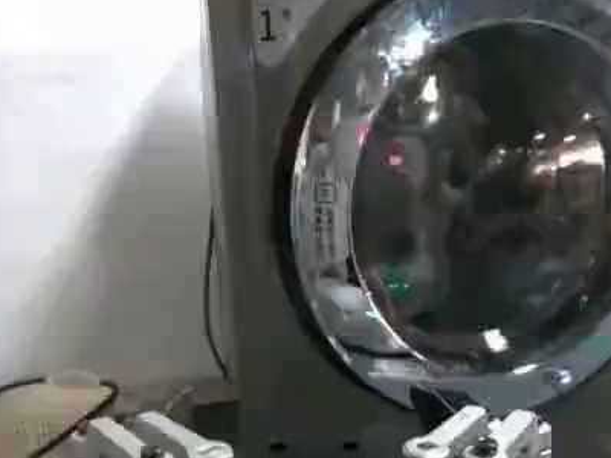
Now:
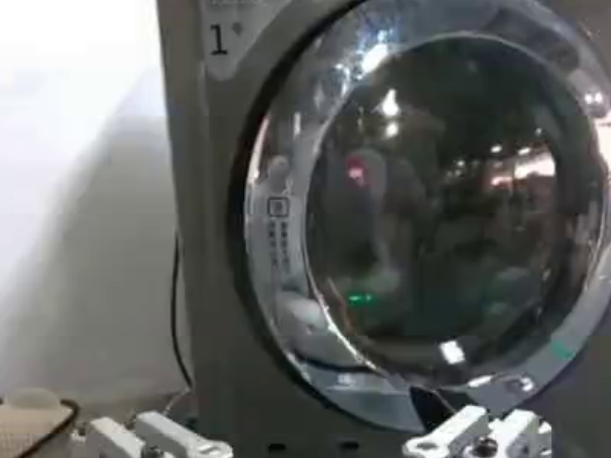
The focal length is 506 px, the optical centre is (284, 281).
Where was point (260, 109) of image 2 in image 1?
[307, 97]
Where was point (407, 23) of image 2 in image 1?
[456, 9]
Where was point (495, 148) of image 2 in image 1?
[539, 136]
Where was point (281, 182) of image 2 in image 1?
[321, 169]
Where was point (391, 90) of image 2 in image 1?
[432, 77]
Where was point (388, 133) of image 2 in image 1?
[429, 121]
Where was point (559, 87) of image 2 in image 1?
[610, 72]
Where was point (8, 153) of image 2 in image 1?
[50, 139]
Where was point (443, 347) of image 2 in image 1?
[486, 335]
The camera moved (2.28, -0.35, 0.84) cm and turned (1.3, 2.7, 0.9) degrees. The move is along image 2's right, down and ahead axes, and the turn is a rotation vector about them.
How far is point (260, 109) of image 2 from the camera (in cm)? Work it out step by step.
In image 1: (307, 97)
Lens distortion: small
With the camera's turn undone = (307, 97) rotated by (-1.3, -2.7, -0.9) degrees = (280, 110)
Parallax in x = 280 − 260 = 20 px
Pixels from centre = 280 − 284 = -4 px
Depth = (focal length × move right − pixels from centre × move ahead) / parallax = (506 × 2.28 − (-4) × 0.84) / 20 = (1153.68 − (-3.36)) / 20 = 1157.04 / 20 = 57.9 cm
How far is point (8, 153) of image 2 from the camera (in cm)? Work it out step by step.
In image 1: (50, 139)
Lens distortion: small
With the camera's turn undone = (50, 139) rotated by (-1.3, -2.7, -0.9) degrees = (20, 152)
Parallax in x = 20 − 8 = 12 px
Pixels from centre = 20 − 284 = -264 px
Depth = (focal length × move right − pixels from centre × move ahead) / parallax = (506 × 2.28 − (-264) × 0.84) / 12 = (1153.68 − (-221.76)) / 12 = 1375.44 / 12 = 114.6 cm
